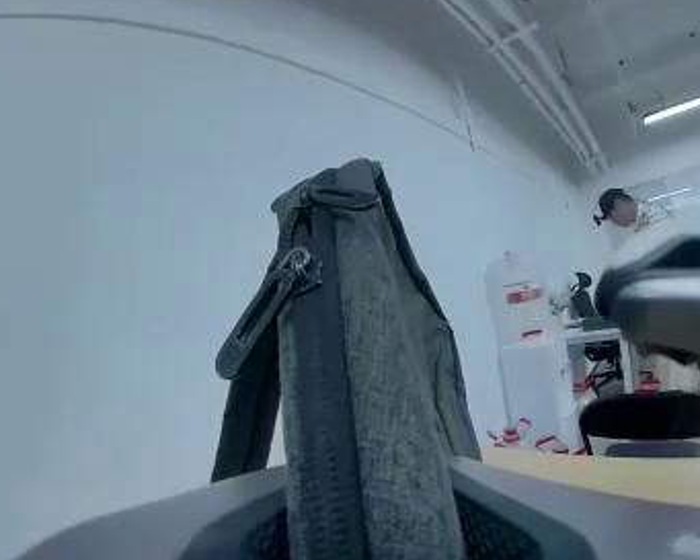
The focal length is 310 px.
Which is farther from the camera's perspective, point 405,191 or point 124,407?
point 405,191

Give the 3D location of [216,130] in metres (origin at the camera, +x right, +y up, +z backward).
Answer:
(-0.373, 0.421, -0.806)

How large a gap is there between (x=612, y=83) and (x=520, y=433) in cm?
436.1

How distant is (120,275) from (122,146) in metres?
0.318

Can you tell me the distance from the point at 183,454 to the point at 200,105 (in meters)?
0.894

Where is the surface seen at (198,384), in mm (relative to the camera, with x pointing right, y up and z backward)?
(-348, -231, -646)

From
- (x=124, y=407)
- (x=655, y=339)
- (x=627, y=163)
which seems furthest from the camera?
(x=627, y=163)

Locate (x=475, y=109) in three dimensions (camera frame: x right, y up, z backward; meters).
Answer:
(0.856, 1.218, -1.959)

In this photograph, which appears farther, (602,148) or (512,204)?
(602,148)

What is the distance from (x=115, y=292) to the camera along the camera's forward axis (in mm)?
585

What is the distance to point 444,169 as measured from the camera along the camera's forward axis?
1499 mm

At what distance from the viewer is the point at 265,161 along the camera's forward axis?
88.5cm

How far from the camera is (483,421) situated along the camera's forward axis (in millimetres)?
1295

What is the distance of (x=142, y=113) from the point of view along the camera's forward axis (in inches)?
26.87

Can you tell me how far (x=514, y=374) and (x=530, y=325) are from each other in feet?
0.870

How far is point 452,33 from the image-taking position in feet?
6.606

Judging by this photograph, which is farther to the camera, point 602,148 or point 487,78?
point 602,148

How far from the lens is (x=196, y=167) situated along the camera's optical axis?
75.2cm

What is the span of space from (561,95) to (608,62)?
5.330 ft

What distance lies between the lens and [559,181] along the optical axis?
3.212 meters

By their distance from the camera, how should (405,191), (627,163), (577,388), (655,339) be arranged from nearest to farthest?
1. (655,339)
2. (405,191)
3. (577,388)
4. (627,163)

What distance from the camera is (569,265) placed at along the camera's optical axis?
276.2 cm

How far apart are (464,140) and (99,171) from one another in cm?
179.1
